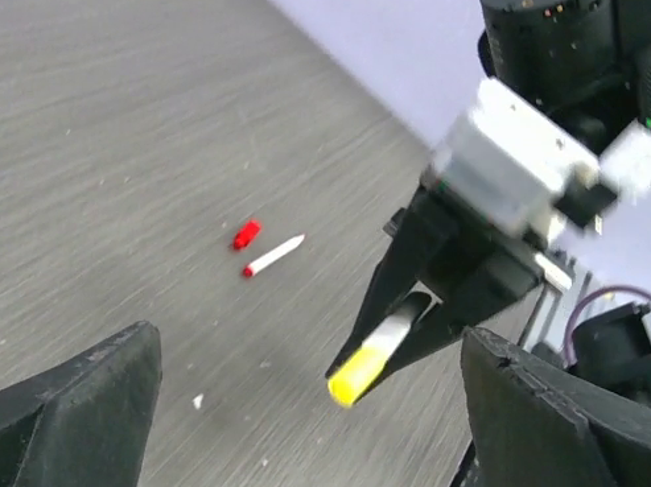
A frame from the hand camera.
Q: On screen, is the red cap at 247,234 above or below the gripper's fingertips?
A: Above
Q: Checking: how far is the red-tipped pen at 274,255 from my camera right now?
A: 50.6 cm
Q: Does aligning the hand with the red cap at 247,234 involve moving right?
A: No
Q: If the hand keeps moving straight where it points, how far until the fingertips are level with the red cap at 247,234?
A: 26.3 cm
